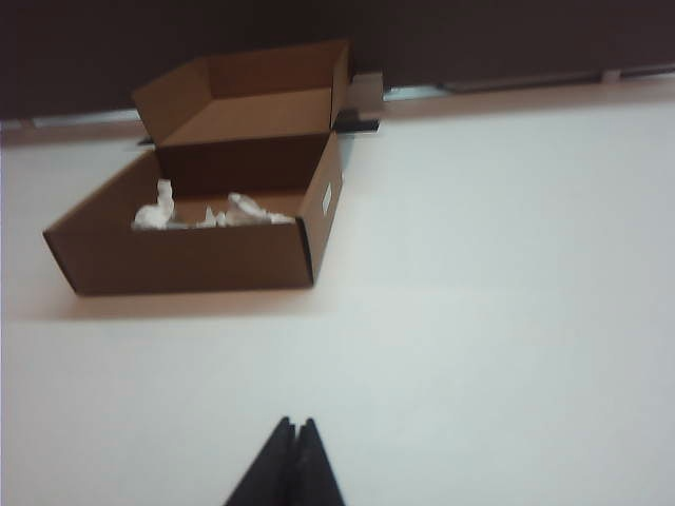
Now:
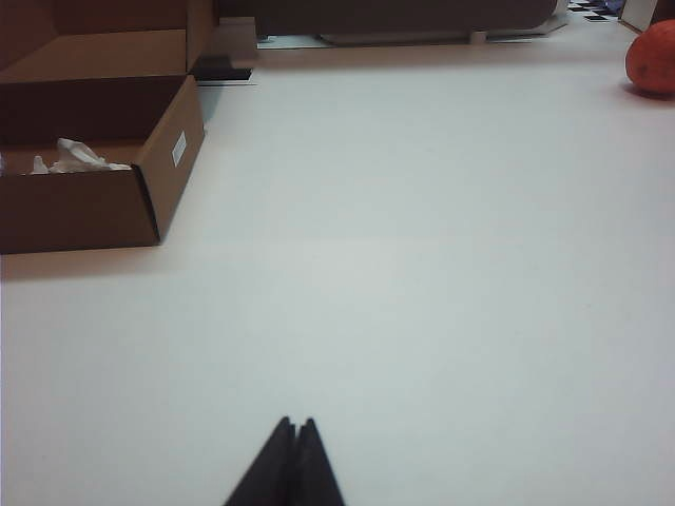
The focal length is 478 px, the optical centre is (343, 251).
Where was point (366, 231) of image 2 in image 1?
[510, 279]
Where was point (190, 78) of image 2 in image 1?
[333, 134]
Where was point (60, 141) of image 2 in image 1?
[231, 196]
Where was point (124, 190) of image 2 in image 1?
[287, 240]
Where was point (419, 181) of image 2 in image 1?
[561, 228]
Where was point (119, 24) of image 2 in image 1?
[266, 87]
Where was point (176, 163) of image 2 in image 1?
[325, 213]
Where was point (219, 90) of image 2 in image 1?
[352, 140]
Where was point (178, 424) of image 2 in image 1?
[347, 460]
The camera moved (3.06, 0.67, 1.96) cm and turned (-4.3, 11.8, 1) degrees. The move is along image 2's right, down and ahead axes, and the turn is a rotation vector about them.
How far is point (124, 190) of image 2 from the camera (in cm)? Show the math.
In image 1: (287, 240)
Lens distortion: small
Corrected for the turn = (287, 240) rotated by (4.3, -11.8, -1) degrees = (182, 204)
Shift in x = 182 − 124 = 58 px
Pixels from centre = 182 − 343 = -161 px
Depth = (focal length × move right − pixels from centre × move ahead) / shift = (478 × 3.06 − (-161) × 1.96) / 58 = (1462.68 − (-315.56)) / 58 = 1778.24 / 58 = 30.7 cm
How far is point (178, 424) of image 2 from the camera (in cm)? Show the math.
In image 1: (347, 460)
Lens distortion: small
Corrected for the turn = (347, 460) rotated by (4.3, -11.8, -1) degrees = (252, 423)
Shift in x = 252 − 178 = 74 px
Pixels from centre = 252 − 343 = -91 px
Depth = (focal length × move right − pixels from centre × move ahead) / shift = (478 × 3.06 − (-91) × 1.96) / 74 = (1462.68 − (-178.36)) / 74 = 1641.04 / 74 = 22.2 cm
